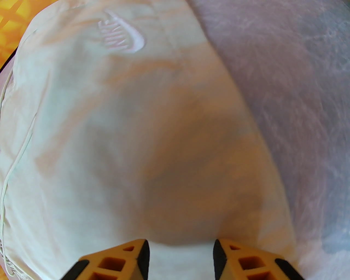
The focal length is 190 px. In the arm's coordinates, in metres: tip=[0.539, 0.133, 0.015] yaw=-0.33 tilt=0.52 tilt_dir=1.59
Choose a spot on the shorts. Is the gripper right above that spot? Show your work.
Shorts: pixel (109, 137)
Going straight down, the gripper lands at: (182, 235)
Offset right in the image: about -0.043 m
Offset up in the image: about 0.057 m
Image right, in the arm's axes = (cos(yaw), sin(yaw)) = (cos(-0.33), sin(-0.33)) = (0.946, -0.324)
Image up, in the arm's axes = (-sin(yaw), cos(yaw)) = (0.324, 0.946)
Move = offset right * image right + offset up * image up = -0.043 * (0.946, -0.324) + 0.057 * (0.324, 0.946) = (-0.022, 0.068) m
New position = tip + move = (0.539, 0.133) + (-0.022, 0.068) = (0.517, 0.201) m
Length of the move = sqrt((-0.022)^2 + 0.068^2) = 0.071 m
Lined up (within 0.02 m)? 0.071 >= 0.02, so no
